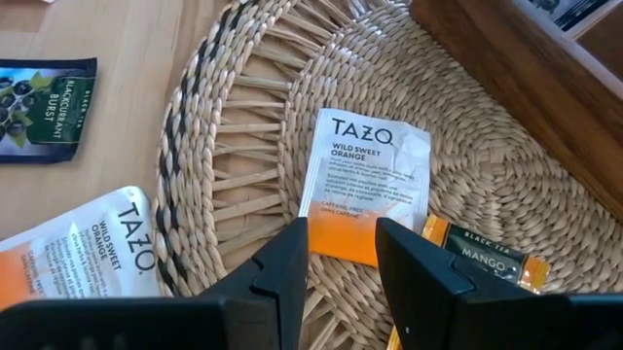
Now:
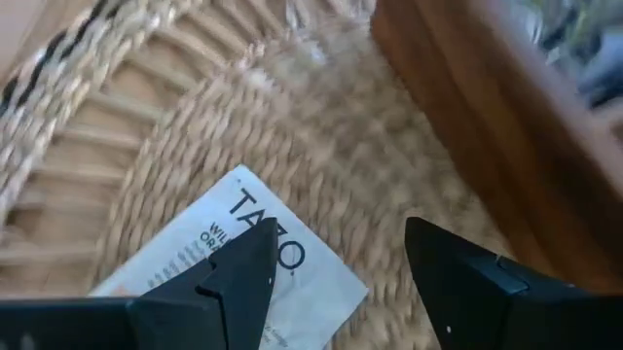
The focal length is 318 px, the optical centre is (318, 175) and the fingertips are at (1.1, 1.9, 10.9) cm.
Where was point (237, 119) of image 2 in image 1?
[341, 80]
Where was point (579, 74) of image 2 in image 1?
[551, 16]
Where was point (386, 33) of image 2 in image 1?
[425, 13]
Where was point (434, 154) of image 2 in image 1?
[469, 84]
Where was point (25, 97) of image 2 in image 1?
[196, 88]
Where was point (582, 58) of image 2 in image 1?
[550, 9]
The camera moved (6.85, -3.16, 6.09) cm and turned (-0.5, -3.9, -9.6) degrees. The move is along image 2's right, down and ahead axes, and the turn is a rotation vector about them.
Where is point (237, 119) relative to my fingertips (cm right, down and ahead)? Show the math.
Match in image 1: (341, 80)
Lens distortion: small
Without the rotation = (341, 80) rotated by (0.5, 3.9, 9.6) degrees = (379, 83)
Shift in x = 379 - 237 = 142 px
Pixels from centre = 379 - 318 = 61 px
Depth = (focal length × move right - pixels from centre × move ahead) / shift = (318 × 6.85 - 61 × 6.09) / 142 = (2178.3 - 371.49) / 142 = 1806.81 / 142 = 12.7 cm
Right of the camera = (x - centre x) × depth / focal length = (237 - 318) × 12.7 / 318 = -3.2 cm
Down from the camera = (y - centre y) × depth / focal length = (119 - 175) × 12.7 / 318 = -2.2 cm
Offset = (right, down, depth) - fingertips = (-3.2, -2.2, 12.7) - (1.1, 1.9, 10.9) = (-4.3, -4.1, 1.8) cm
If I closed now, would that point be between the fingertips? no
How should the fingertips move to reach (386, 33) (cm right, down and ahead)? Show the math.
Match in image 1: (425, 13)
Lens distortion: small
Without the rotation = (425, 13) rotated by (0.5, 3.9, 9.6) degrees = (477, 27)
Shift in x = 477 - 386 = 91 px
Pixels from centre = 477 - 318 = 159 px
Depth = (focal length × move right - pixels from centre × move ahead) / shift = (318 × 6.85 - 159 × 6.09) / 91 = (2178.3 - 968.31) / 91 = 1209.99 / 91 = 13.3 cm
Right of the camera = (x - centre x) × depth / focal length = (386 - 318) × 13.3 / 318 = 2.8 cm
Down from the camera = (y - centre y) × depth / focal length = (33 - 175) × 13.3 / 318 = -5.9 cm
Offset = (right, down, depth) - fingertips = (2.8, -5.9, 13.3) - (1.1, 1.9, 10.9) = (1.7, -7.8, 2.4) cm
If I closed now, would that point be between the fingertips? no
